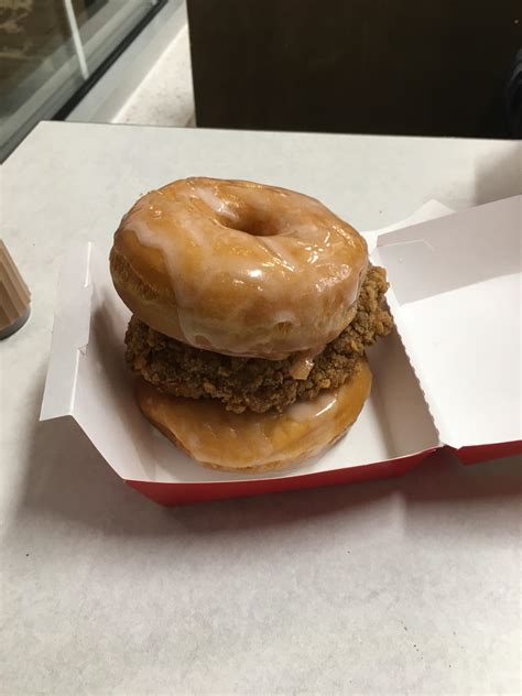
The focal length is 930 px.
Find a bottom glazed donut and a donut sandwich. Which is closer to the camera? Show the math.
Bottom glazed donut: pixel (256, 428), depth ≈ 37.2 cm
Donut sandwich: pixel (247, 321), depth ≈ 33.7 cm
Comparison: 33.7 < 37.2
Answer: donut sandwich
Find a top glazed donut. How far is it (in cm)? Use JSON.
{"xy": [238, 268], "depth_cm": 33.5}
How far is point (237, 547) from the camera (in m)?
0.37
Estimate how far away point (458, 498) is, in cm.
38.5
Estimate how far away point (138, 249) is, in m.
0.35
